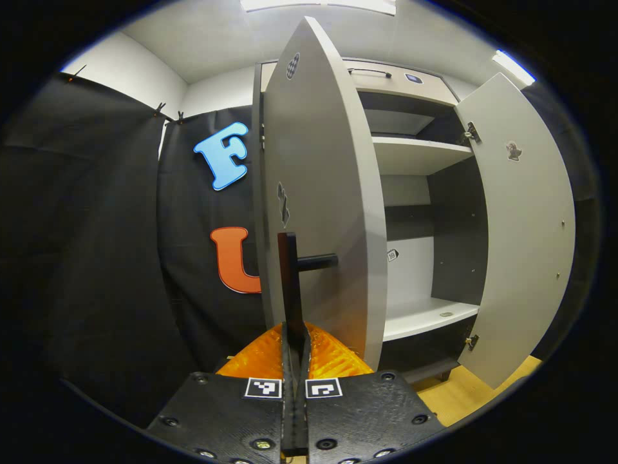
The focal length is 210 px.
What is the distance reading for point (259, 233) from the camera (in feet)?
0.867

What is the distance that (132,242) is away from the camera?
0.584 meters

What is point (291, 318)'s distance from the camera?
0.119m

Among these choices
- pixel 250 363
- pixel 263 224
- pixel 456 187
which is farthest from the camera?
pixel 456 187

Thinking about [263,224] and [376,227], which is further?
[263,224]

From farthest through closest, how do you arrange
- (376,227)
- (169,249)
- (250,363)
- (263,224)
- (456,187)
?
(169,249) → (456,187) → (263,224) → (376,227) → (250,363)

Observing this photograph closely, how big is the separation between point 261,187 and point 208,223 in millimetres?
606

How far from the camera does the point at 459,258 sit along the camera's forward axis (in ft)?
1.453

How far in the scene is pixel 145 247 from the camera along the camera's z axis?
0.647 metres

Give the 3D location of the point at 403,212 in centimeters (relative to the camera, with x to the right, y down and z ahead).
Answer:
(28.6, -6.7, 57.0)

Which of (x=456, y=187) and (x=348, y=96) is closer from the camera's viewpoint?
(x=348, y=96)

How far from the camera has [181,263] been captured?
2.457ft

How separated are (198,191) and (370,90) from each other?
0.757 meters

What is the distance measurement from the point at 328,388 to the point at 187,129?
1120 millimetres

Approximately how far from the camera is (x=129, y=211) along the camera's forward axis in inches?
22.56

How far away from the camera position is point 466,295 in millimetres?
394

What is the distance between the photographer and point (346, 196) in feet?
0.417

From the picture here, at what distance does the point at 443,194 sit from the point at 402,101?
1.047 feet

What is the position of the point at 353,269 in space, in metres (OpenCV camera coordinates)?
(0.028, 0.026, 0.124)

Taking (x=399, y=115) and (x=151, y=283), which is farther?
(x=151, y=283)

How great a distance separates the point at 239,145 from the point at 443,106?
2.538 ft

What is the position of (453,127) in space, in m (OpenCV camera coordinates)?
(0.372, -0.300, 0.362)

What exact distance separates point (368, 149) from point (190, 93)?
6.185 ft
